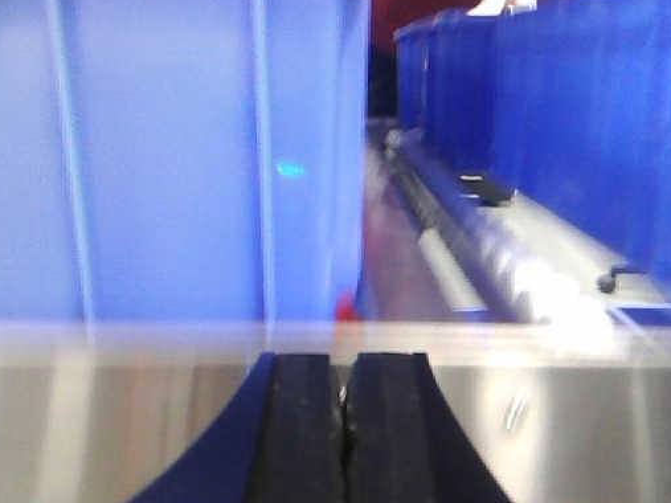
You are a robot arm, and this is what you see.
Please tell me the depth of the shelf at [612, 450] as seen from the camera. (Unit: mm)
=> 259 millimeters.
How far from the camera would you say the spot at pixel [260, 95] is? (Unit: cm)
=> 21.1 centimeters.
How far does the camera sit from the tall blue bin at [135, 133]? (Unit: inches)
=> 8.5 inches.
